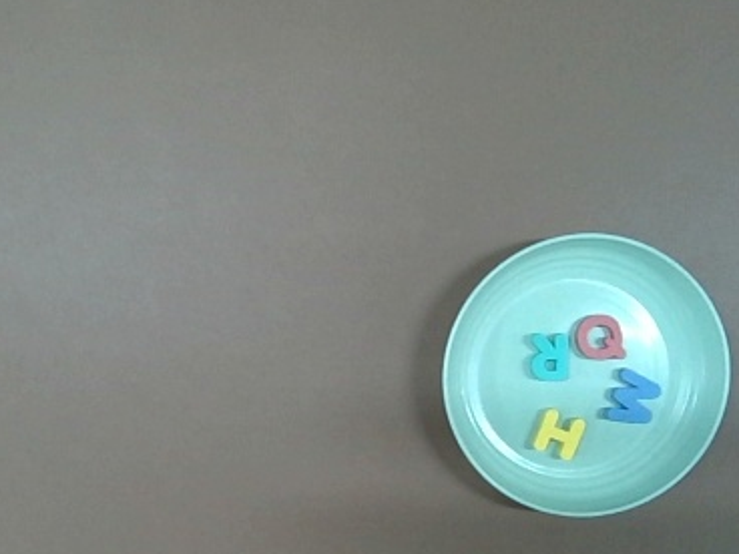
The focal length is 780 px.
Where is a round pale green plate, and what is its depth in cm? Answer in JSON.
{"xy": [567, 280], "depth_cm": 56.1}
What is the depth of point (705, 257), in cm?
56.0
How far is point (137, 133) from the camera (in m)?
0.57
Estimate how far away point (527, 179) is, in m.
0.56
